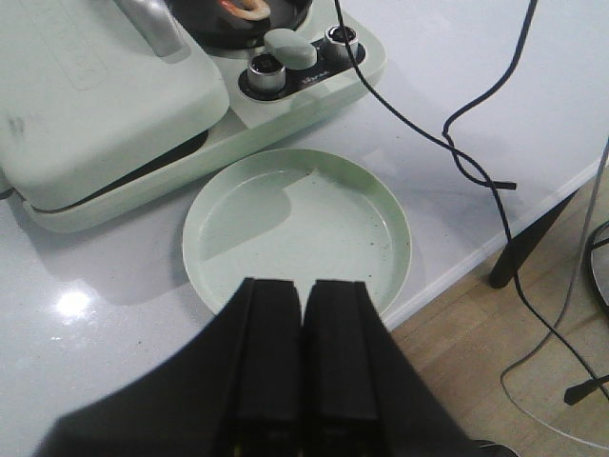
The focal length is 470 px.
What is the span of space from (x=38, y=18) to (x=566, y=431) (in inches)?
48.61

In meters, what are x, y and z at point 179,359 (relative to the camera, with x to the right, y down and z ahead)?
(-0.021, 0.026, 0.079)

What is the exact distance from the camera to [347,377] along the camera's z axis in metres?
0.078

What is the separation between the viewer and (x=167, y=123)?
0.334m

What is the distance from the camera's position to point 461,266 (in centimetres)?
39.6

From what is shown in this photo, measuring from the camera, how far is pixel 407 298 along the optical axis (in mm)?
375

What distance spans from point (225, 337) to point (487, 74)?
1.758 feet

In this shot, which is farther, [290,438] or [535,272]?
[535,272]

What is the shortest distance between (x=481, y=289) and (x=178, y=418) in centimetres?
129.0

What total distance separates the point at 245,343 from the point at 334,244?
0.309 metres

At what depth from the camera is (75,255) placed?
0.379 meters

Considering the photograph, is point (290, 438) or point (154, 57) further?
point (154, 57)

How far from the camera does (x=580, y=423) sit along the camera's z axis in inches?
41.98

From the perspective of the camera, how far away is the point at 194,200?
0.389m

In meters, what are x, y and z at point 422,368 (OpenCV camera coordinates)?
(0.278, 0.385, 1.117)

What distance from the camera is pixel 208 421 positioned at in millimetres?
65

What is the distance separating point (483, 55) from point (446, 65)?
5.3 cm

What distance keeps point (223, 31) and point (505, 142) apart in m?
0.302

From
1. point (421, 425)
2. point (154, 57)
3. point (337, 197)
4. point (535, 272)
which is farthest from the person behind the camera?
point (535, 272)

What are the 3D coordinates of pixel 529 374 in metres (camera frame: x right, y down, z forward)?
(0.536, 0.400, 1.125)

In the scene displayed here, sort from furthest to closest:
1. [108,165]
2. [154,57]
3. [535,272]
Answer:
1. [535,272]
2. [154,57]
3. [108,165]

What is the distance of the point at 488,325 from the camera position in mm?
1191

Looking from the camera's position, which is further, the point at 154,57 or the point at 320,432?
the point at 154,57
